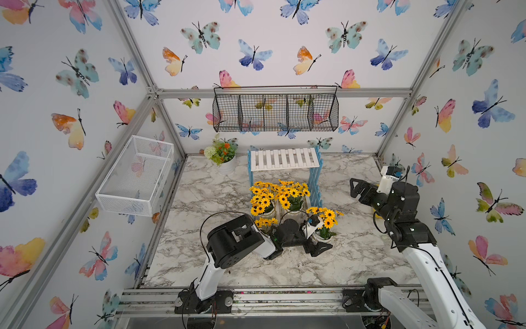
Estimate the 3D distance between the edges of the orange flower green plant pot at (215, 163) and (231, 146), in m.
0.114
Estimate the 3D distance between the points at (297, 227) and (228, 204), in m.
0.423
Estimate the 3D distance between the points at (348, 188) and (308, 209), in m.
0.388
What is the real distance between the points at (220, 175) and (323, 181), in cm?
56.5
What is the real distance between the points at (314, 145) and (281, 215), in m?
0.492
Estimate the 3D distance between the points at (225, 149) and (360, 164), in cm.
76.5
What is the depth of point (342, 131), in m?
1.154
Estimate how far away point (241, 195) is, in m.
1.053
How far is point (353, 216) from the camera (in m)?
0.980
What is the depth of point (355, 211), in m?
0.992
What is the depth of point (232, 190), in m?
1.068
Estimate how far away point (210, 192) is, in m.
1.064
